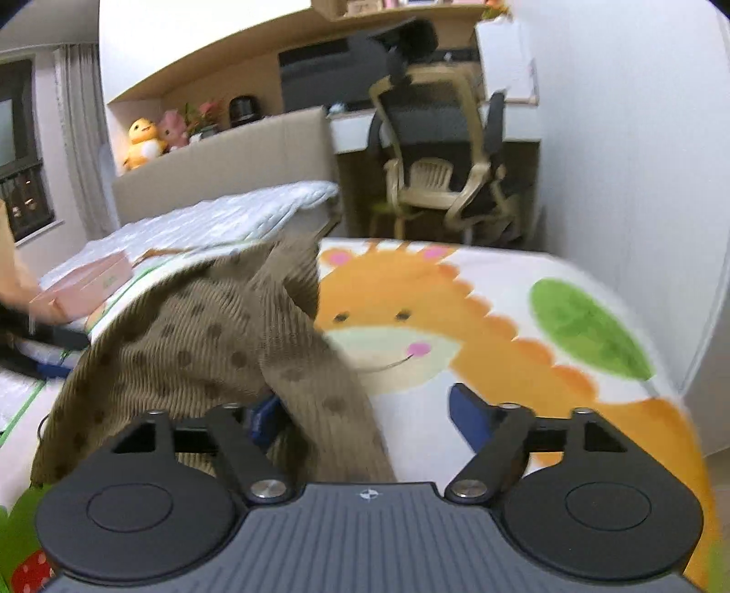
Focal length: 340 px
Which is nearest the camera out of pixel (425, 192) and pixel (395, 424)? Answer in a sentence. Of pixel (425, 192) and pixel (395, 424), nearest the camera position is pixel (395, 424).
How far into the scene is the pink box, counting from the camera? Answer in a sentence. The distance between the lens and the pink box is 48.7 centimetres.
